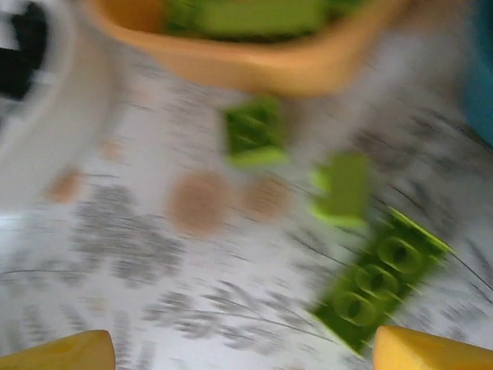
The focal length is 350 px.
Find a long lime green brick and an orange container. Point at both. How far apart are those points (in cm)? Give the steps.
Long lime green brick: pixel (363, 299), depth ≈ 16.0 cm
Orange container: pixel (319, 64), depth ≈ 15.0 cm
Offset across the image ≈ 10.6 cm
Depth offset = 16.0 - 15.0 = 1.0 cm
Straight-line distance = √(offset across the image² + depth offset²) = √(10.6² + 1.0²) = 10.6 cm
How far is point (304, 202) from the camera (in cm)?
19.6
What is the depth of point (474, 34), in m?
0.12
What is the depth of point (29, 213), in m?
0.25
